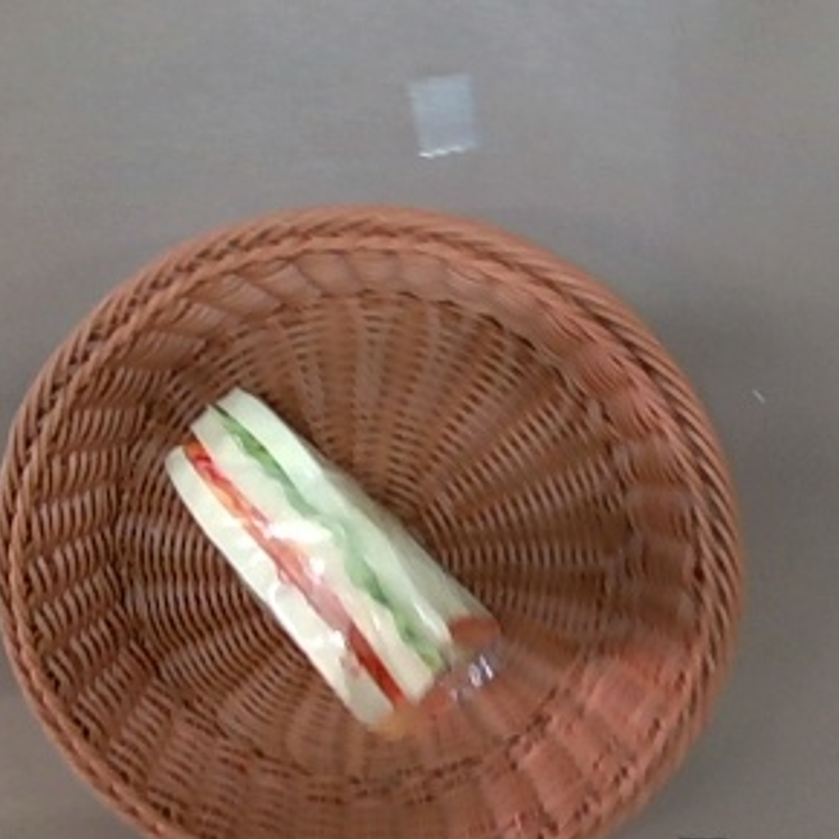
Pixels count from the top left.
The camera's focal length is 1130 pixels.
If this photo were flipped horizontally, which side would the basket at (96,695) be on, right or left?
a: right
b: left
Answer:
a
If a short strip of tape had to go all the way around its width, which is it more likely to reach around, the sandwich or the basket at (96,695)?
a: the basket
b: the sandwich
Answer:
b
